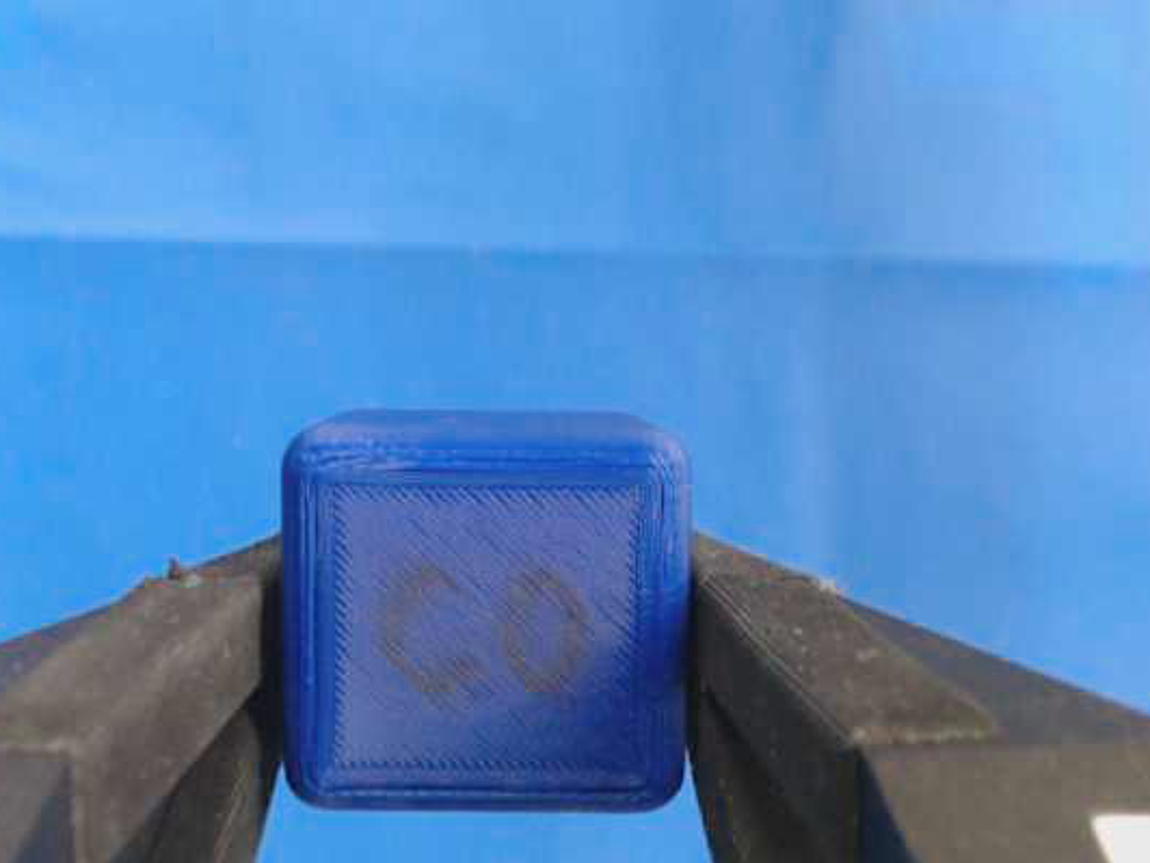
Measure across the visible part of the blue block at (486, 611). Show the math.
Physical size ~ 4.1 cm
Edge pixels: (285, 609), (687, 613)
Size in pixels = sqrt((687 - 285)**2 + (613 - 609)**2) = 402 px
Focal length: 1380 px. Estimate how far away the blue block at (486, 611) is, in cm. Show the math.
Depth = focal length * physical size / size in pixels = 1380 * 4.1 / 402 = 14.1 cm
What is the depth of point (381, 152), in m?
0.35
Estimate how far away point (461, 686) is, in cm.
13.8
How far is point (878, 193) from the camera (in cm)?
36.1
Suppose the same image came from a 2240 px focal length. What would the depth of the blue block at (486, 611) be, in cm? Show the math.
Depth = focal length * physical size / size in pixels = 2240 * 4.1 / 402 = 22.8 cm
